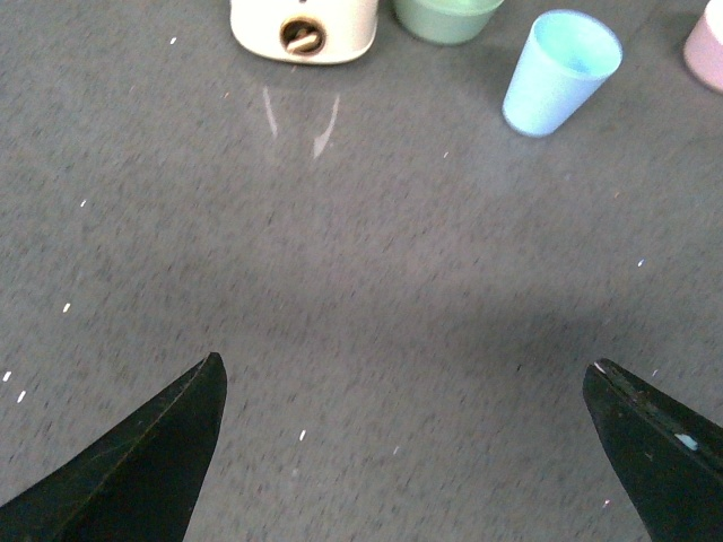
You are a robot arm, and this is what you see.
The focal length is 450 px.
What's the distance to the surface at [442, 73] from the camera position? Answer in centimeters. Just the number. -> 44.2
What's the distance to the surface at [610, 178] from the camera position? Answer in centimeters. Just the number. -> 41.5
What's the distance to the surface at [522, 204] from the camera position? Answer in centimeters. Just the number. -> 38.9
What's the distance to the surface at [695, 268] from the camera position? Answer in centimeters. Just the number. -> 38.1
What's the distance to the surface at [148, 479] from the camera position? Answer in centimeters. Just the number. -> 7.1
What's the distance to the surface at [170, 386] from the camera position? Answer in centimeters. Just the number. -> 8.7
